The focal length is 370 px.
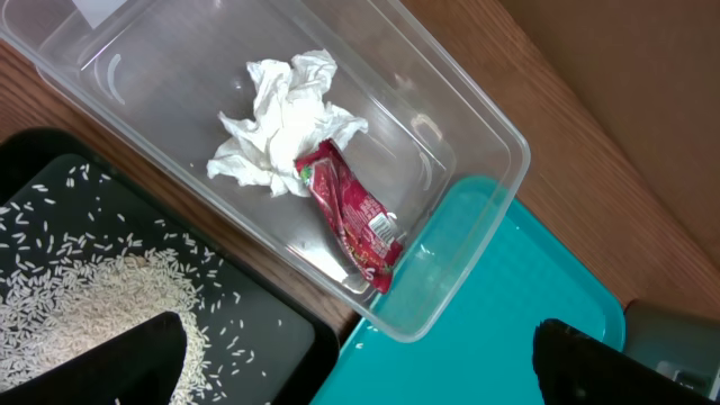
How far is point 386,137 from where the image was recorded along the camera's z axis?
0.358 metres

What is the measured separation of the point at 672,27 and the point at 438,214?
0.929 feet

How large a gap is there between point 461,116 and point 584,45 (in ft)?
0.734

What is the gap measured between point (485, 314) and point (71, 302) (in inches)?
14.52

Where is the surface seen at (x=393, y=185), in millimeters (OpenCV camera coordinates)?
(31, -18, 357)

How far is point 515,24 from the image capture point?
436 mm

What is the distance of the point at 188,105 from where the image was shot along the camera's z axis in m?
0.297

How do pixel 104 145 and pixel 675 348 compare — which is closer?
pixel 104 145

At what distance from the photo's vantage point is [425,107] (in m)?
0.342

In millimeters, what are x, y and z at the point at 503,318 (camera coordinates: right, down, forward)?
(155, 126, 398)

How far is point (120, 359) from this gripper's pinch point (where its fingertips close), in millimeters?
52

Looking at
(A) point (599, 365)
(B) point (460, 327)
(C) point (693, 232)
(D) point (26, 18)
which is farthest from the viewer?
(C) point (693, 232)

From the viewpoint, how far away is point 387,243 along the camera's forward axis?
33.8 cm

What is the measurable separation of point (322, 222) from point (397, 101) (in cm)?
13.9

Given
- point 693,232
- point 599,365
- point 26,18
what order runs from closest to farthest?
point 599,365
point 26,18
point 693,232

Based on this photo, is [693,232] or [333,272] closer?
[333,272]

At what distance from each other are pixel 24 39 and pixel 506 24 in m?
0.455

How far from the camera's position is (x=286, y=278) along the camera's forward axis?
32.0 cm

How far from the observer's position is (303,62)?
302 mm

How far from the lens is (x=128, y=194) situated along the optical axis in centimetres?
27.8

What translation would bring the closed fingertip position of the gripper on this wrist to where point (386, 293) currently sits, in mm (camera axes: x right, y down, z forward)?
(24, 48, 241)

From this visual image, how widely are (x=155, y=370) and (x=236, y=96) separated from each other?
27.0cm

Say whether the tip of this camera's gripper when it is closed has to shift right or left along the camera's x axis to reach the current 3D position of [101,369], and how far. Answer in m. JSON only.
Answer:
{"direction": "left", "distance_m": 0.046}

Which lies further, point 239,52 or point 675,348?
point 675,348

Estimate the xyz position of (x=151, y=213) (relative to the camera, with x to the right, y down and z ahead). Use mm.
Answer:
(-164, 7, 283)

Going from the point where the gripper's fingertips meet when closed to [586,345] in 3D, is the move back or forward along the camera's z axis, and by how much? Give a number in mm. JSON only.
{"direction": "back", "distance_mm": 19}

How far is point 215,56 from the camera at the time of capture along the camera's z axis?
308mm
